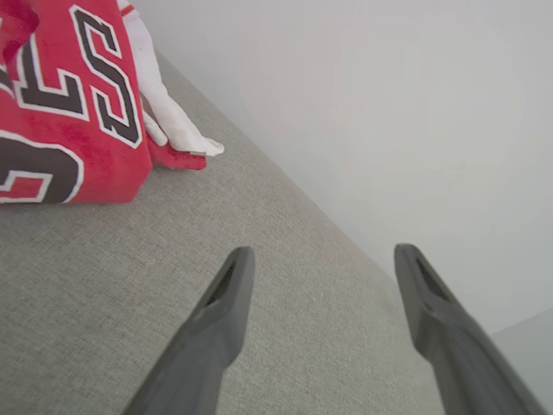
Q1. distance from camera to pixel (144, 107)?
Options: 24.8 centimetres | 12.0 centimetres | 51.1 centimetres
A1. 24.8 centimetres

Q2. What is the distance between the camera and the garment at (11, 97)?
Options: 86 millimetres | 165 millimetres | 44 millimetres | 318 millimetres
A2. 165 millimetres

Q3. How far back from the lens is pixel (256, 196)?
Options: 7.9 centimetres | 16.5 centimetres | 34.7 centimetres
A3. 34.7 centimetres

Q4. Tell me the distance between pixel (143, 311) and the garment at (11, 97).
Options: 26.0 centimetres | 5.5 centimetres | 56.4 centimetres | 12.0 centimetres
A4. 12.0 centimetres

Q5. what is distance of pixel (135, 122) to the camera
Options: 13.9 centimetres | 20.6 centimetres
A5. 20.6 centimetres

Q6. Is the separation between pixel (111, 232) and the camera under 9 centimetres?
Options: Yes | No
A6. No

